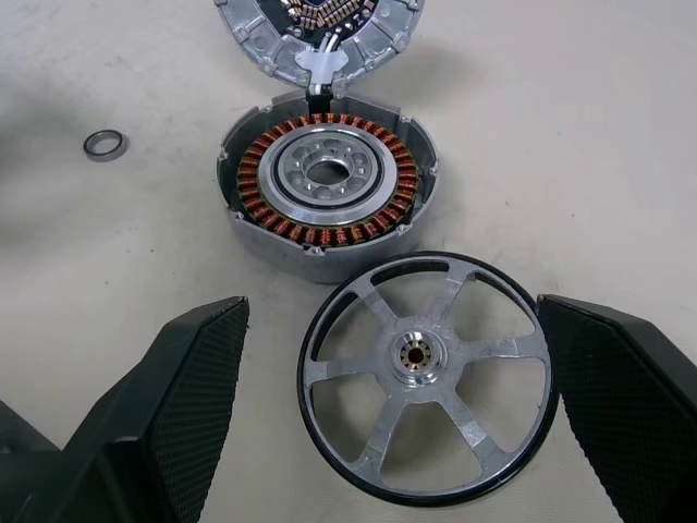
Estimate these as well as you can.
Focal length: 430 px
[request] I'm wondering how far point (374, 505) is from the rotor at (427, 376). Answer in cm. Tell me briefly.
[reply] As the crow flies, the rotor at (427, 376) to point (374, 505) is 4.5 cm.
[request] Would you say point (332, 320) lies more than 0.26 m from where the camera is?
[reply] No
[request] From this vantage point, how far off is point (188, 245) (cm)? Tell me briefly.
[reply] The camera sees point (188, 245) at a depth of 19.0 cm.
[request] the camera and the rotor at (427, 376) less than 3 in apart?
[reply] No
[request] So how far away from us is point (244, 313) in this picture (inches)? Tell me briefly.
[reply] Point (244, 313) lies at roughly 4.0 in from the camera.
